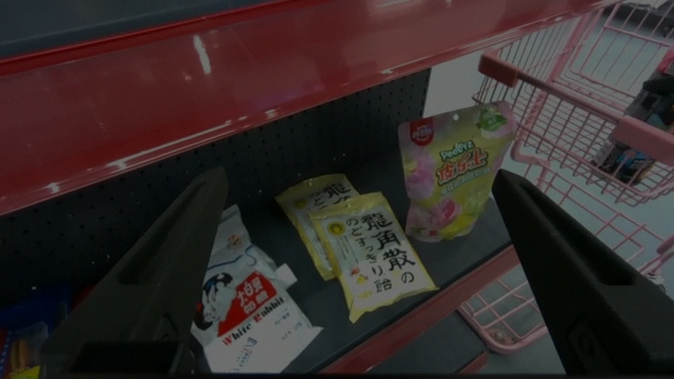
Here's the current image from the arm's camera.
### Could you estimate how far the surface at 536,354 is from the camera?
around 0.904m

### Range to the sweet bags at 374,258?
around 0.505m

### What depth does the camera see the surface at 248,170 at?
around 0.560m

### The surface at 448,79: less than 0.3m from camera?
nope

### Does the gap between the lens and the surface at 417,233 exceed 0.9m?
nope

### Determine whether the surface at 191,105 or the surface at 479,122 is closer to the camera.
the surface at 191,105

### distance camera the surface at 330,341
around 0.452m

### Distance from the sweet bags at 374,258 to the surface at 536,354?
around 0.697m

